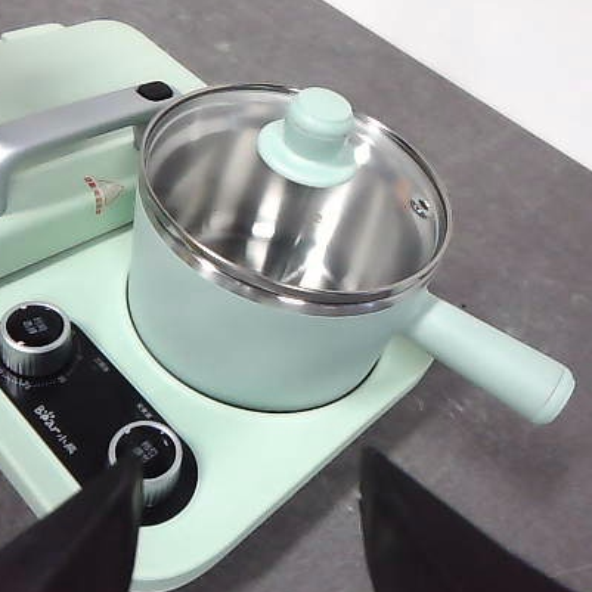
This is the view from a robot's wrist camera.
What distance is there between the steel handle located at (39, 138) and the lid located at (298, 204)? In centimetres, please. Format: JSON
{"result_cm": 13}
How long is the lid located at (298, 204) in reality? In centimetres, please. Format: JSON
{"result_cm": 15}
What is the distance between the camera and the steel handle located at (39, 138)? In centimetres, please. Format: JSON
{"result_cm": 33}
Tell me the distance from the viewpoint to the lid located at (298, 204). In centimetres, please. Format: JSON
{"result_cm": 32}
